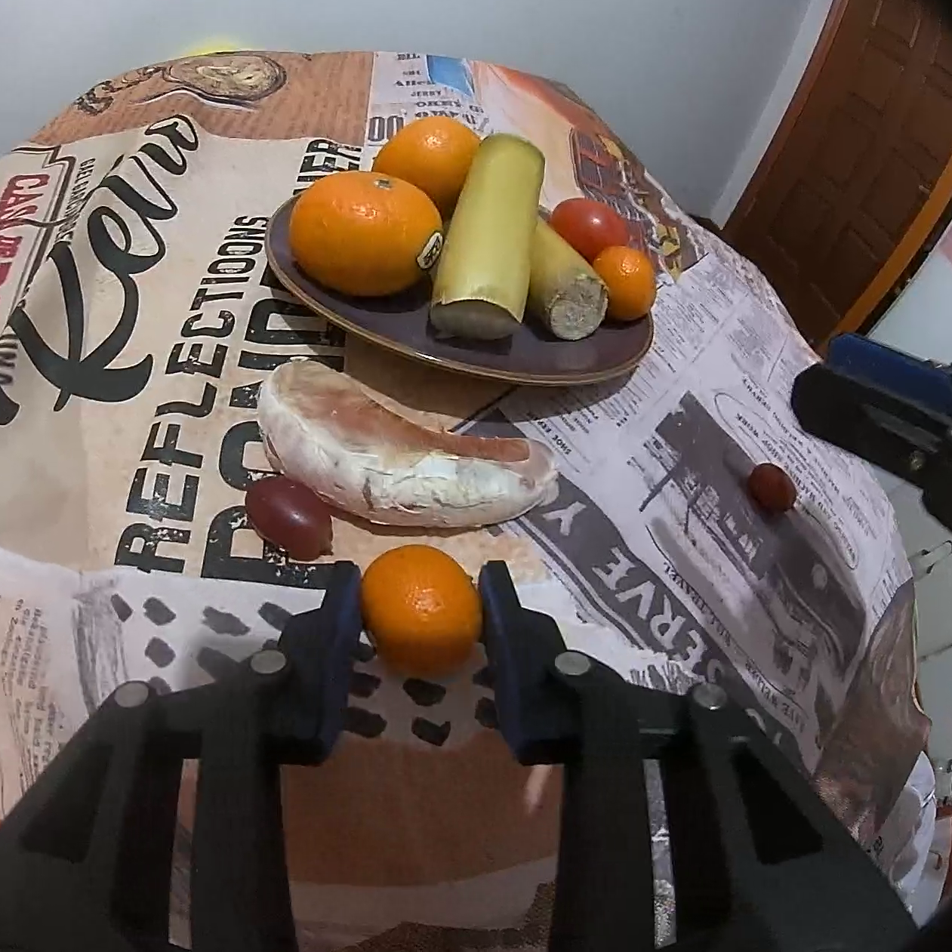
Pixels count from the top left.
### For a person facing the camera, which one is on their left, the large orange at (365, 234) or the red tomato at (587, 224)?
the red tomato

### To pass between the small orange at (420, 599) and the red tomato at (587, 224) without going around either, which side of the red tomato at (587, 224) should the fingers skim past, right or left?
left

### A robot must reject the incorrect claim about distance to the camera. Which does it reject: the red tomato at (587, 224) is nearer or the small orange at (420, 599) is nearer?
the red tomato is nearer

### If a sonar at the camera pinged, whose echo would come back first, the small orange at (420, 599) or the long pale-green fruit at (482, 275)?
the small orange

